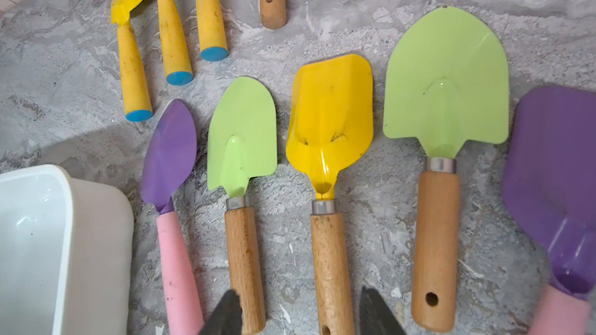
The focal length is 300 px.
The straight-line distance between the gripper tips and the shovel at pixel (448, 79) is 16.1 cm.
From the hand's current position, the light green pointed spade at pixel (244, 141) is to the left.
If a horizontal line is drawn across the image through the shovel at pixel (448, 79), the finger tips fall below it.
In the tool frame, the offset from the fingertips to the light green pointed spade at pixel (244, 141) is 5.1 cm to the left, 2.8 cm down and 15.8 cm forward.
